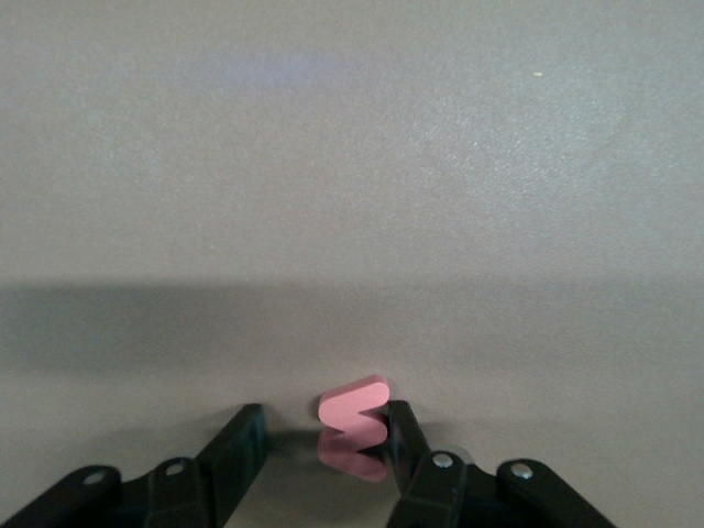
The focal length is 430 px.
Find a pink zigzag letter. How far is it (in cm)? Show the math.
Location: (355, 431)
Edge pixels: (350, 473), (355, 382)
Apparent size = √((355 - 350)² + (473 - 382)²) = 91 px
Actual size ≈ 3.3 cm
Depth = focal length × actual size / apparent size = 430 × 3.3 / 91 = 15.6 cm
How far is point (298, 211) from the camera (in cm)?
14.7
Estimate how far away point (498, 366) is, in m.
0.154
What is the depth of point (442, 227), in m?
0.149
